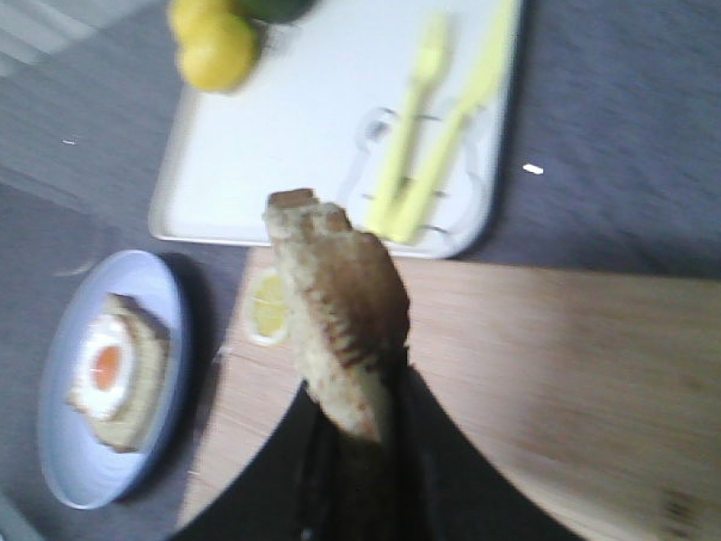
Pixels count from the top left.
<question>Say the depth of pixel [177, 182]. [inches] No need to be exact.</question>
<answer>23 inches</answer>
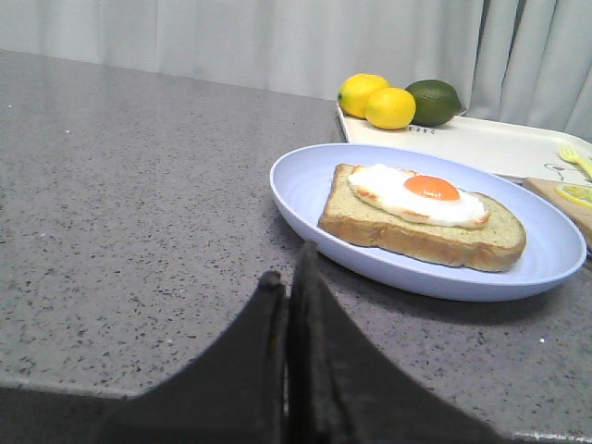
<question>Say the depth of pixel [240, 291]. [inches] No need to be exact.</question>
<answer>10 inches</answer>
